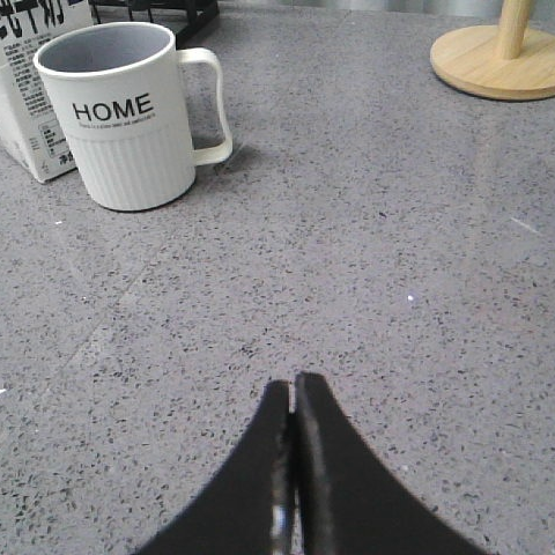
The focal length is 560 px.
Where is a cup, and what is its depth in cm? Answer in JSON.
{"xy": [110, 75], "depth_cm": 30.4}
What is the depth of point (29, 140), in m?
0.374
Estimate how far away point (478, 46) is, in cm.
48.9
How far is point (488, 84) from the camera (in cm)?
44.1
